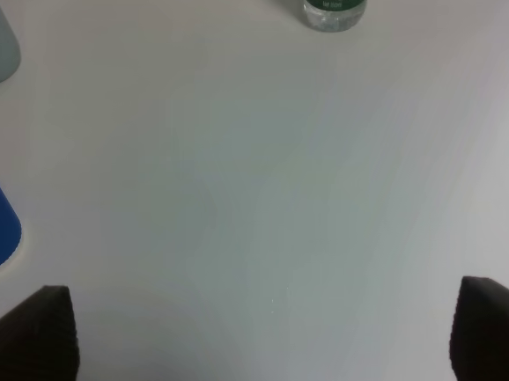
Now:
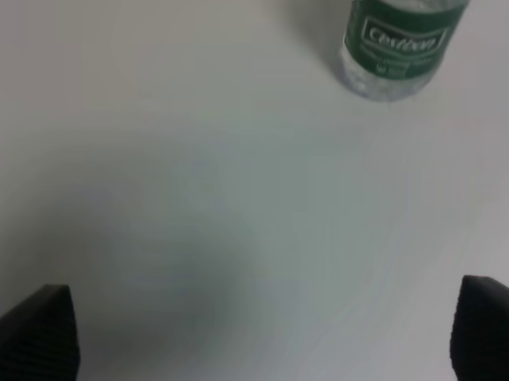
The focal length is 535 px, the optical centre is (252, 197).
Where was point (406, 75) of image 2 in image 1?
[342, 6]
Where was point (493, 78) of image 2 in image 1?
[403, 14]
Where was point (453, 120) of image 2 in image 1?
[378, 37]
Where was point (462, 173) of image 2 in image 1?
[384, 62]
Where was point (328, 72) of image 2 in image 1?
[298, 19]
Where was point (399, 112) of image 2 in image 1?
[343, 35]
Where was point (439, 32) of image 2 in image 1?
out of view
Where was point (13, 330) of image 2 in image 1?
on the gripper
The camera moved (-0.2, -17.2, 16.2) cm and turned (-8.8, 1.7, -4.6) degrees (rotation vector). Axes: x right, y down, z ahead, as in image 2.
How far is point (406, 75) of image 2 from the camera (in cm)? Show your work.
Match in image 1: (342, 6)
Lens distortion: small
With the camera's turn undone = (342, 6) rotated by (8.8, -1.7, 4.6) degrees = (351, -83)
Shift in y = -83 - 75 = -158 px
Pixels from centre = -83 - 197 = -280 px
Depth = (focal length * move down - pixels from centre * move ahead) / shift = (535 * (-17.2) - (-280) * 16.2) / (-158) = (-9202 - (-4536)) / (-158) = -4666 / (-158) = 29.5 cm
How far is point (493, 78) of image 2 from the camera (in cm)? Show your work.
Match in image 1: (403, 14)
Lens distortion: small
With the camera's turn undone = (403, 14) rotated by (8.8, -1.7, 4.6) degrees = (414, -68)
Shift in y = -68 - 78 = -146 px
Pixels from centre = -68 - 197 = -265 px
Depth = (focal length * move down - pixels from centre * move ahead) / shift = (535 * (-17.2) - (-265) * 16.2) / (-146) = (-9202 - (-4293)) / (-146) = -4909 / (-146) = 33.6 cm
